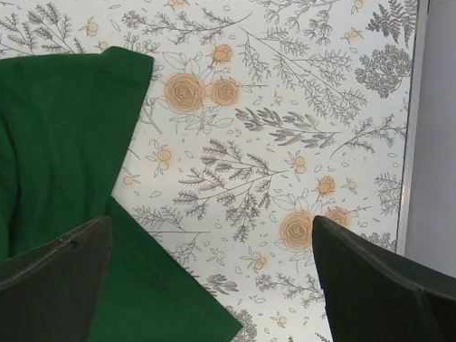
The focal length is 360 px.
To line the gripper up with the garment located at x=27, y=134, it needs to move 0.17 m left.
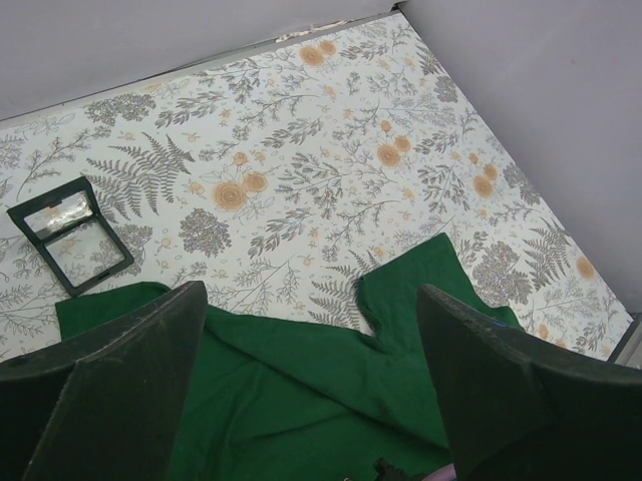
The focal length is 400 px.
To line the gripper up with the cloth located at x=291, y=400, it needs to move 0.02 m left.
